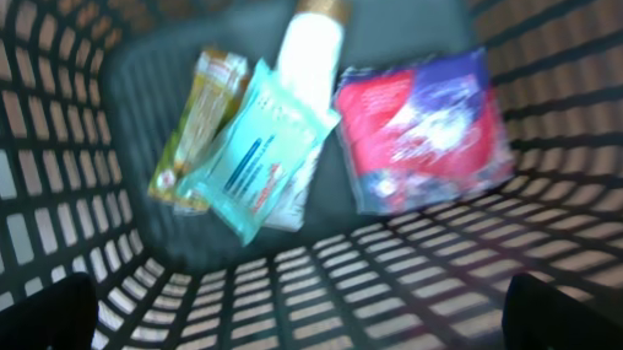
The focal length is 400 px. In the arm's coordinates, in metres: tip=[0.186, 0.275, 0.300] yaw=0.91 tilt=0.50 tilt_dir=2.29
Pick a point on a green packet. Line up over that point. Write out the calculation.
Green packet: at (255, 155)
Where the gripper would land: (262, 205)
Gap right in the image ≈ -0.006 m
Gap up in the image ≈ 0.041 m
Image right, in the arm's axes = (cos(yaw), sin(yaw)) = (cos(0.91), sin(0.91)) = (0.614, 0.790)
Image up, in the arm's axes = (-sin(yaw), cos(yaw)) = (-0.790, 0.614)
Move = gap right · image right + gap up · image up = -0.006 · (0.614, 0.790) + 0.041 · (-0.790, 0.614) = (-0.036, 0.020) m
Goal = tip + move = (0.186, 0.275) + (-0.036, 0.020) = (0.150, 0.295) m
Length of the move = √((-0.036)² + 0.020²) = 0.041 m
Lined up before the move (within 0.02 m)? 0.041 ≥ 0.02, so no
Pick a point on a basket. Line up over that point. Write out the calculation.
Basket: at (59, 23)
Where the gripper would land: (262, 205)
Gap right in the image ≈ -0.145 m
Gap up in the image ≈ 0.129 m
Image right, in the arm's axes = (cos(yaw), sin(yaw)) = (cos(0.91), sin(0.91)) = (0.614, 0.790)
Image up, in the arm's axes = (-sin(yaw), cos(yaw)) = (-0.790, 0.614)
Move = gap right · image right + gap up · image up = -0.145 · (0.614, 0.790) + 0.129 · (-0.790, 0.614) = (-0.191, -0.035) m
Goal = tip + move = (0.186, 0.275) + (-0.191, -0.035) = (-0.005, 0.240) m
Length of the move = √((-0.191)² + (-0.035)²) = 0.194 m
Lined up before the move (within 0.02 m)? 0.194 ≥ 0.02, so no
